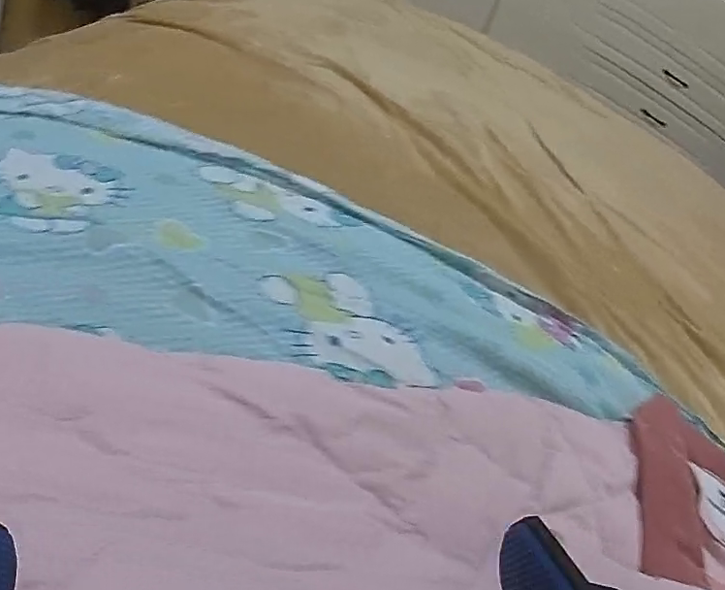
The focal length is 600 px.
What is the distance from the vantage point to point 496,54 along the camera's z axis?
4.345 feet

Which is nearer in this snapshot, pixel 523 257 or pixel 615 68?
pixel 523 257

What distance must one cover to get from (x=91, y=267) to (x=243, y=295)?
3.93 inches

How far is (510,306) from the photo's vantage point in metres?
0.503

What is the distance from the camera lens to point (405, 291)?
457 millimetres

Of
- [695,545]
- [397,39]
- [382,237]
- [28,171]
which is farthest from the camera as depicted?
[397,39]

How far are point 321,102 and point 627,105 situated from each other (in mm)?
2099

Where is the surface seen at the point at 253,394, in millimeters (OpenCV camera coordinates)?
(-52, 48, 281)

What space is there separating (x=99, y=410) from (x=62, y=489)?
0.151 ft

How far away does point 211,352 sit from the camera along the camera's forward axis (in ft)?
1.117

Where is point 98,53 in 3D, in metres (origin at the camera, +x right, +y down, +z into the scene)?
(-0.283, -0.281, 0.588)

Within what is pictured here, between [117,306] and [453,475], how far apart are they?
216mm

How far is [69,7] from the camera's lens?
48.70 inches

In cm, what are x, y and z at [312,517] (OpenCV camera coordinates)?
(-1.9, 9.3, 23.7)

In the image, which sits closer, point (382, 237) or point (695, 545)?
point (695, 545)

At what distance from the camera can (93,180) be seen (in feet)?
1.340

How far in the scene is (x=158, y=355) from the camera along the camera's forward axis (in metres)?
0.280

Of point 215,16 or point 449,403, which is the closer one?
point 449,403

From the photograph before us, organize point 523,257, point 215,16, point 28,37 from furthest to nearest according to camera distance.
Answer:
point 28,37, point 215,16, point 523,257

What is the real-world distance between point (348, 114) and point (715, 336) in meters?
0.528

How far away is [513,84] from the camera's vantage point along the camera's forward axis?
46.19 inches

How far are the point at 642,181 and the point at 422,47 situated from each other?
19.38 inches

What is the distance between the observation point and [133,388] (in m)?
0.255
